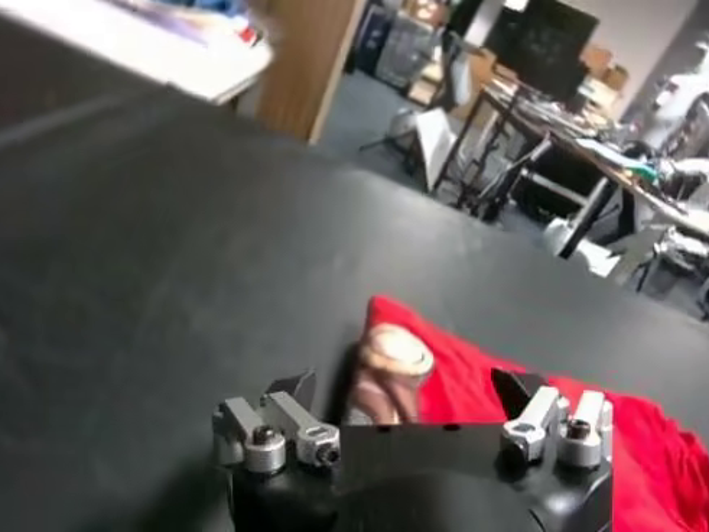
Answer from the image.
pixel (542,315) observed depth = 0.454 meters
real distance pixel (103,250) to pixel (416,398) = 0.200 meters
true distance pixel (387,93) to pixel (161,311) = 5.550 meters
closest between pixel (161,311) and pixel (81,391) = pixel (81,391)
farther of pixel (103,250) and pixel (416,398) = pixel (103,250)
